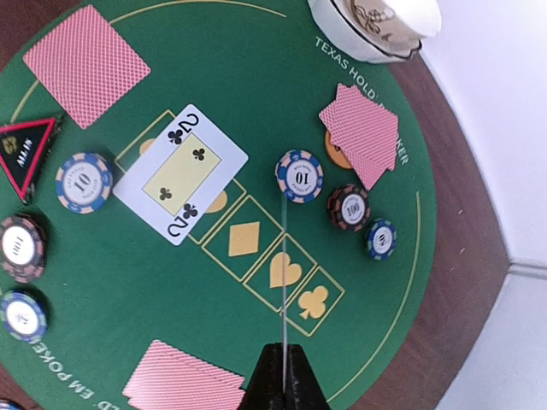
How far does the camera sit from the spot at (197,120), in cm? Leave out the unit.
20.7

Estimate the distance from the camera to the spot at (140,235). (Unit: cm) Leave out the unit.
19.1

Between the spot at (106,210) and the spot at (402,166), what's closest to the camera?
spot at (106,210)

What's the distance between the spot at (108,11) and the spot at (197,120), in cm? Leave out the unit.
12.4

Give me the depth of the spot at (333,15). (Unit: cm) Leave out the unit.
21.7

